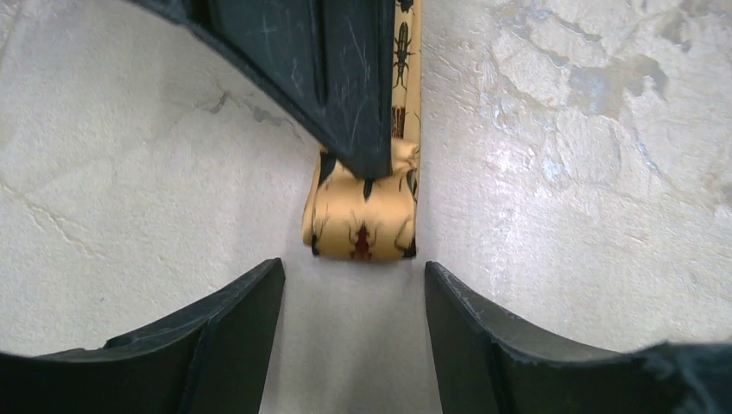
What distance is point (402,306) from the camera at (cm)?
Close to 15.2 centimeters.
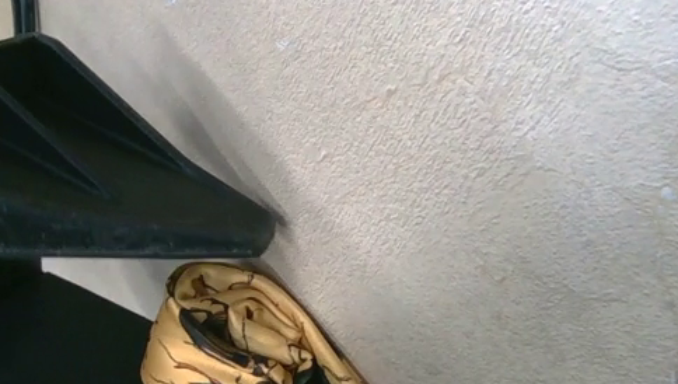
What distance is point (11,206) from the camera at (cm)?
Close to 11.7 centimeters.
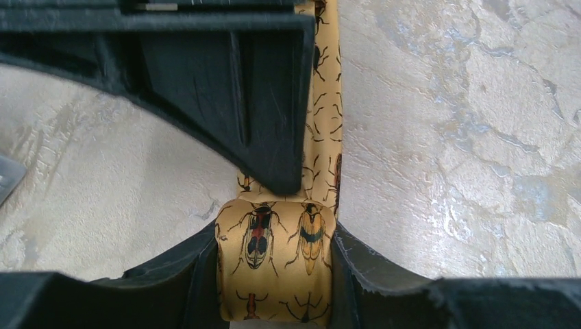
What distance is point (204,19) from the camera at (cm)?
Close to 8.4 centimeters.
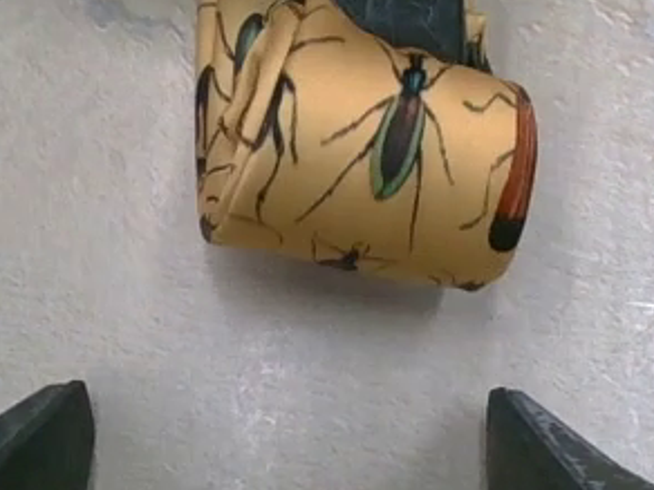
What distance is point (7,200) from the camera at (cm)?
Close to 16.5 centimeters.
